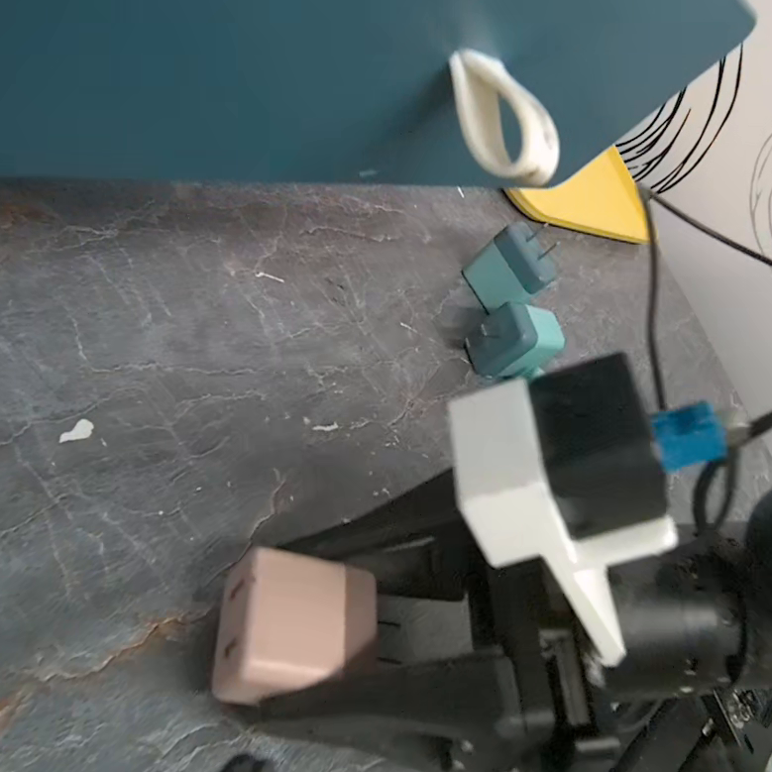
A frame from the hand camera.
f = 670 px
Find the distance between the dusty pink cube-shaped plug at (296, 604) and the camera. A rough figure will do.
around 21 centimetres
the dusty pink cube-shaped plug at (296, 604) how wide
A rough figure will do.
around 5 centimetres
